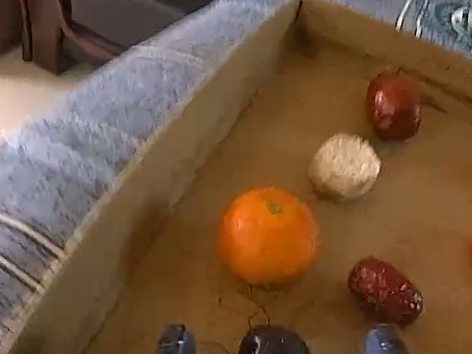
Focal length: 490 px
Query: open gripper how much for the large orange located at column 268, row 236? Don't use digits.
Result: three centimetres
